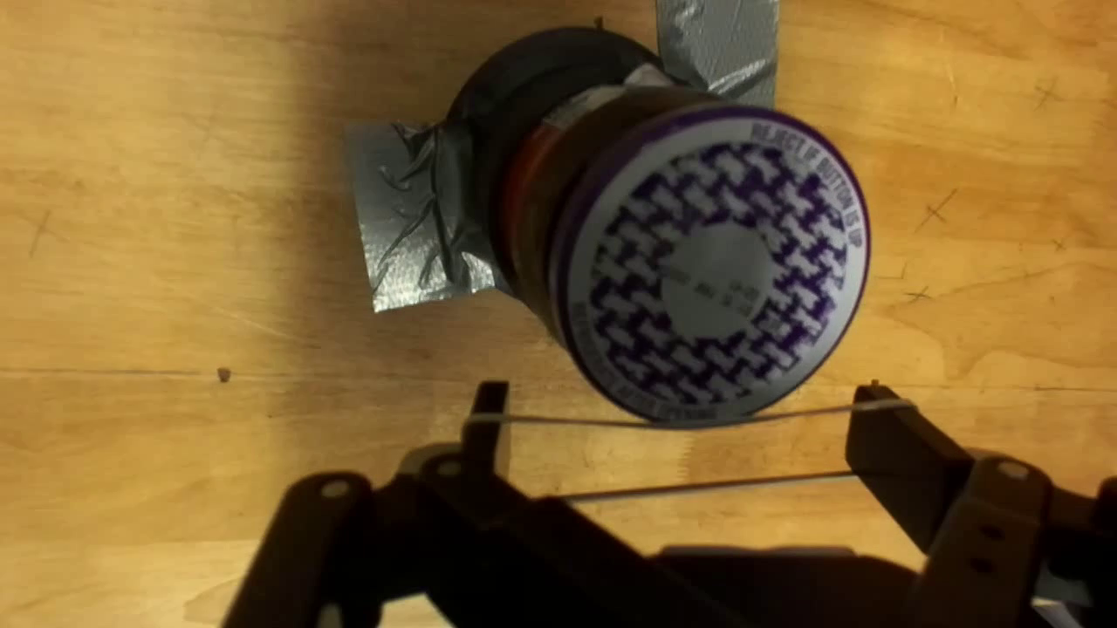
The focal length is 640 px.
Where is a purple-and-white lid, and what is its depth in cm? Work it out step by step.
Position in the image: (711, 241)
Opposite edges: (550, 262), (867, 262)
Apparent span = 867 - 550 = 317 px
Actual span ≈ 6.4 cm
Depth = focal length · actual span / apparent span = 640 · 6.4 / 317 = 12.9 cm
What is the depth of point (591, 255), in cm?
11.7
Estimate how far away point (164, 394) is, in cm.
25.8
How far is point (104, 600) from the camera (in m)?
0.29
